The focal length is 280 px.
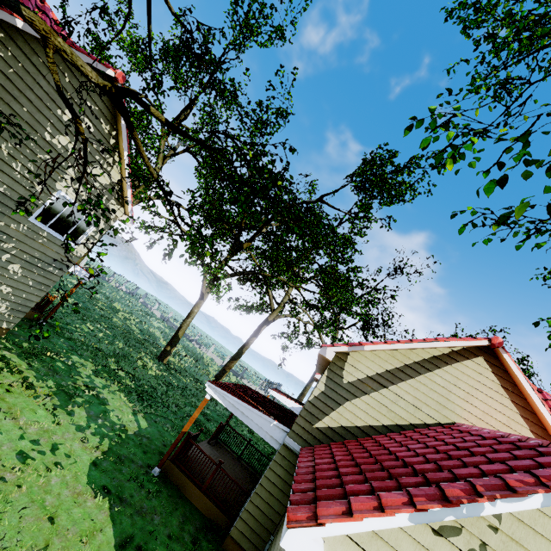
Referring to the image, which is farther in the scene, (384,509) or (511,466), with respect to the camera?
(511,466)

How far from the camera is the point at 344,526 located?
3.62 m

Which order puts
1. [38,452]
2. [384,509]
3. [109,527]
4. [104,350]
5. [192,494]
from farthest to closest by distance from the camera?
[104,350] → [192,494] → [38,452] → [109,527] → [384,509]

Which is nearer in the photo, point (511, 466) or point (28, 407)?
point (511, 466)

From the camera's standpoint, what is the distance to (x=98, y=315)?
893 inches

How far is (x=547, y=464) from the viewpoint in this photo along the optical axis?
4129 millimetres

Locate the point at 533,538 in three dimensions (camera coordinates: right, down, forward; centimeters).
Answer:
(335, 341, 358)

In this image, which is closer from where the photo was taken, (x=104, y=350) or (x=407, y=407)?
(x=407, y=407)

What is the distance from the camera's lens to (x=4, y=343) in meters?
10.0

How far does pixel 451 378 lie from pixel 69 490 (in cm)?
1076

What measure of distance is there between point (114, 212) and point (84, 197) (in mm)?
6955

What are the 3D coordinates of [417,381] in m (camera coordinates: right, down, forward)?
(4.58, 3.42, 8.85)

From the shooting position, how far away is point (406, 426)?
8422 millimetres

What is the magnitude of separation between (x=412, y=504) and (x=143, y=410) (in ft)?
38.8

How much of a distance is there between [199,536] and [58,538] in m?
3.67

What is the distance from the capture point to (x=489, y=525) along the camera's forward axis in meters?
3.68

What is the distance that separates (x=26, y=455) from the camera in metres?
6.42

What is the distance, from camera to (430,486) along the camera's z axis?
164 inches

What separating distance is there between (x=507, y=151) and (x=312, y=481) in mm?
8377

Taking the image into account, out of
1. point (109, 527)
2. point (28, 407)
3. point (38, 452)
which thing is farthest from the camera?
point (28, 407)

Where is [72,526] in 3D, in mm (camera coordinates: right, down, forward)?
(-4154, 5142, 5645)

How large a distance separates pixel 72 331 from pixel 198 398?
30.0 feet

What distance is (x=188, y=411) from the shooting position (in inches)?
624
